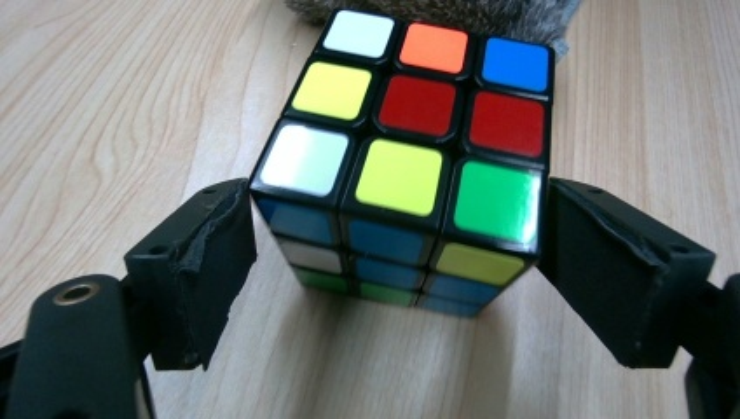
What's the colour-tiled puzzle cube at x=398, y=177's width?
5.5 cm
